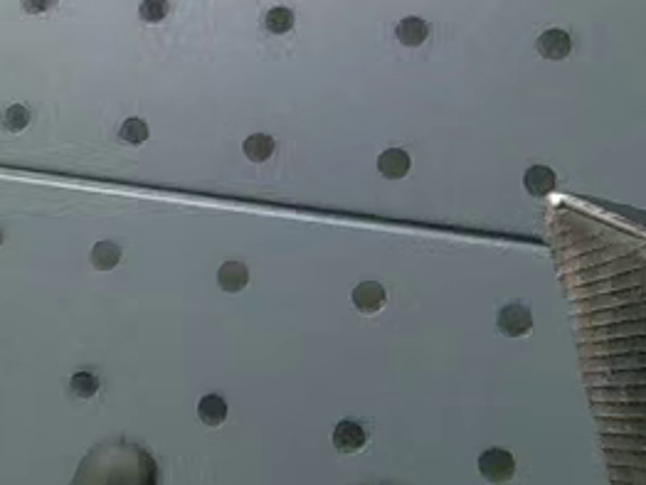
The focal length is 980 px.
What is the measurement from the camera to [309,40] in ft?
0.637

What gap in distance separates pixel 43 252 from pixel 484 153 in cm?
8.9

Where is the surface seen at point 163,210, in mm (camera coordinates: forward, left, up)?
(192, 32, 6)

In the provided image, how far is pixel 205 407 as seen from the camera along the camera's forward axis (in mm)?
188

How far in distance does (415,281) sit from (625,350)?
0.303 ft

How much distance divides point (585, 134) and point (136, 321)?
0.091 meters

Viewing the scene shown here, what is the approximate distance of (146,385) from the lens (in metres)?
0.188

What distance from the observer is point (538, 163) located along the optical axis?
0.622ft

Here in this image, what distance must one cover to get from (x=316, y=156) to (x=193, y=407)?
0.054 metres

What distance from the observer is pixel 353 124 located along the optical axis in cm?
19.2

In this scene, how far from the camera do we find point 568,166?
0.621ft

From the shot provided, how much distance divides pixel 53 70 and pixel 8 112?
0.043ft

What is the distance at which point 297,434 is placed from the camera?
18.5cm

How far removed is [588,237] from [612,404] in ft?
0.053

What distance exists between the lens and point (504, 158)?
0.623 feet

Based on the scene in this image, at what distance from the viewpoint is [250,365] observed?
0.187 m

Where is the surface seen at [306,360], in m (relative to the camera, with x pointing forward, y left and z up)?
(0.187, 0.004, -0.022)

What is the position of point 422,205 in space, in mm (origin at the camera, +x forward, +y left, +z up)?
(189, -18, 7)
